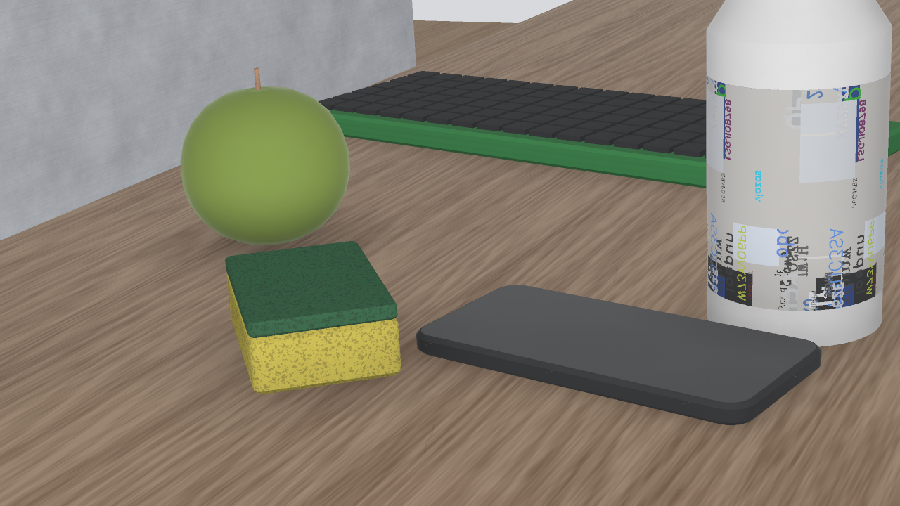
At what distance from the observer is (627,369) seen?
1.801 feet

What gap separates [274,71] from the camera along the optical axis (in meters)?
1.51

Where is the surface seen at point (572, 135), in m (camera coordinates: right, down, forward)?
(0.069, -0.066, 0.853)

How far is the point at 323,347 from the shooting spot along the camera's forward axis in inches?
22.22

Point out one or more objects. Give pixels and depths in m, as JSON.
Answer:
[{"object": "keyboard", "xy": [538, 124], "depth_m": 0.882}, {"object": "sponge", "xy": [312, 317], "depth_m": 0.560}]

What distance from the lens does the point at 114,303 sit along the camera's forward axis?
0.67 meters

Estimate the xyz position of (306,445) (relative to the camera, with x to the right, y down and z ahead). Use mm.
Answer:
(-49, 66, 521)

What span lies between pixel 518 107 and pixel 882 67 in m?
0.39

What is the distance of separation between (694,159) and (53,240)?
334mm

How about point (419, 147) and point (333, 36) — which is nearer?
point (419, 147)

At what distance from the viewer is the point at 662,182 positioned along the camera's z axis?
2.667 feet

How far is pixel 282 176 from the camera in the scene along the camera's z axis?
2.307ft

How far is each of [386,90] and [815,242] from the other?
1.567ft

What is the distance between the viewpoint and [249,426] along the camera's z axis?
1.768 feet

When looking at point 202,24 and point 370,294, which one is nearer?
point 370,294

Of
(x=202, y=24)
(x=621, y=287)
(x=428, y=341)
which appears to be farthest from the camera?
(x=202, y=24)

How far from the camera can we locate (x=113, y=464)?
51.6 centimetres

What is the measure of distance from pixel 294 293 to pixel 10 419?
11.5 cm
